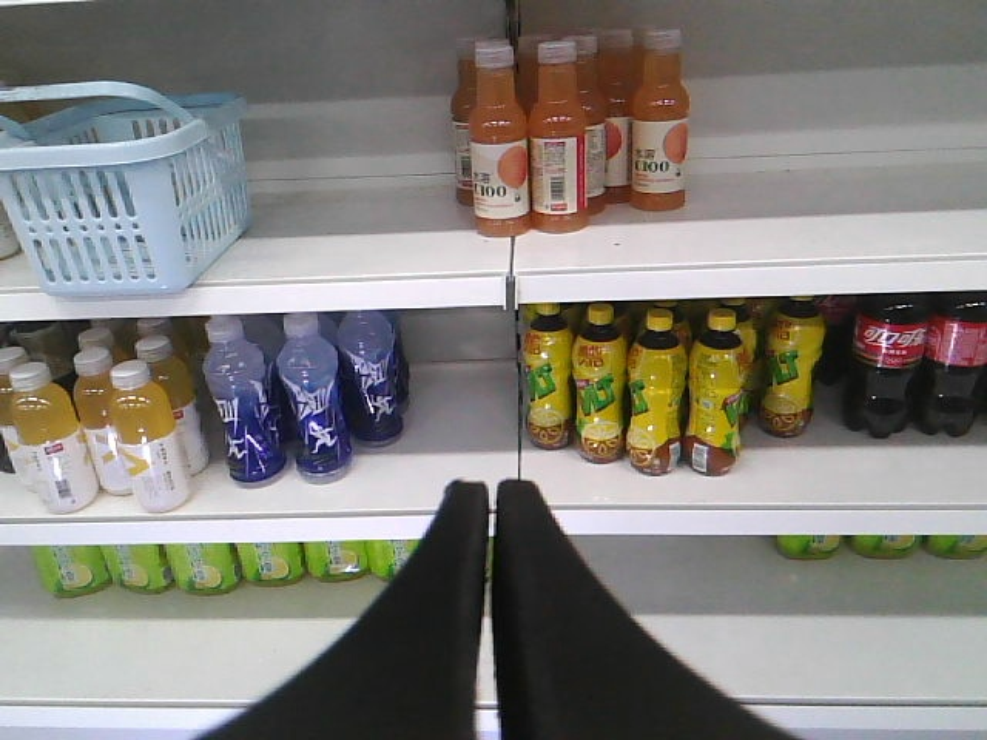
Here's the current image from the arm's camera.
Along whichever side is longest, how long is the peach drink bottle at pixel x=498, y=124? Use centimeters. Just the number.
19.9
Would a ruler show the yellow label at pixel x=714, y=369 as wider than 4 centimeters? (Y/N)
Y
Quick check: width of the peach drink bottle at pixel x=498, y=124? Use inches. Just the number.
2.3
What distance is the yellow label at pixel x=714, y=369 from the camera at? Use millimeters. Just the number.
857
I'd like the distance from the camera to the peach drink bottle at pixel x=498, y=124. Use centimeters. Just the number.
79.8
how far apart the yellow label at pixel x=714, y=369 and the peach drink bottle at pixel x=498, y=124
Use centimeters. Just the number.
35.9
